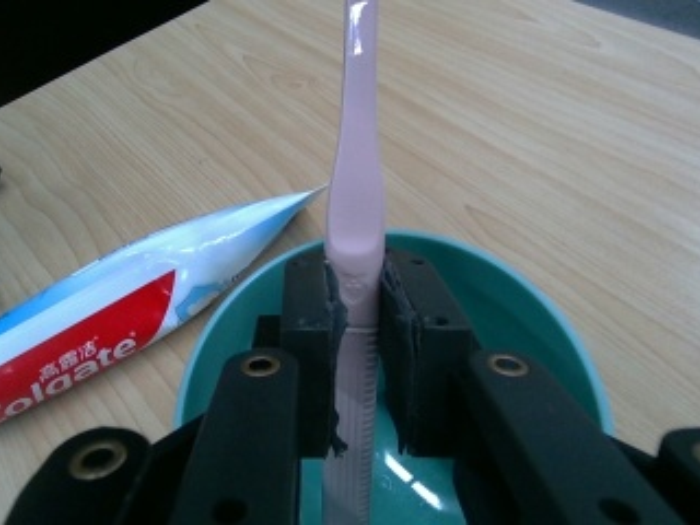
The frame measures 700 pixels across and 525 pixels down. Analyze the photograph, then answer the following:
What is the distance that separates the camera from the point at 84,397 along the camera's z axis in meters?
0.21

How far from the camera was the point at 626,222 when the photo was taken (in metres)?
0.24

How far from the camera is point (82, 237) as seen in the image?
26.4 centimetres

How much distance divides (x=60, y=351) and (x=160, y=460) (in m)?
0.16

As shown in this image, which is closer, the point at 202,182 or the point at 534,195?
the point at 534,195

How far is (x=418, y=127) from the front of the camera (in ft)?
0.97

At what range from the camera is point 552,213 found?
25.0cm

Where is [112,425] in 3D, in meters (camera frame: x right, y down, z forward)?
(-0.104, 0.072, 0.200)

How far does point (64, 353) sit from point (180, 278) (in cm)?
5.7

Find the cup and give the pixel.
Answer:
(539, 318)

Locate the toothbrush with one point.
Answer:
(357, 165)

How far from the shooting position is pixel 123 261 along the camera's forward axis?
0.20 m

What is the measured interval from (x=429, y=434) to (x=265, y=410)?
1.23 inches

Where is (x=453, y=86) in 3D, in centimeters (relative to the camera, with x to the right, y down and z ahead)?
(6.7, -11.5, 31.6)

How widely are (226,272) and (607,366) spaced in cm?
16.5

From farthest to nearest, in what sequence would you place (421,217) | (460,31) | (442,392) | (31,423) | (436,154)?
(460,31) > (436,154) > (421,217) > (31,423) > (442,392)

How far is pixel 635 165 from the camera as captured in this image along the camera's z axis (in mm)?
265

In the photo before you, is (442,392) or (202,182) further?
(202,182)

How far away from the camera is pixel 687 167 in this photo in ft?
0.86
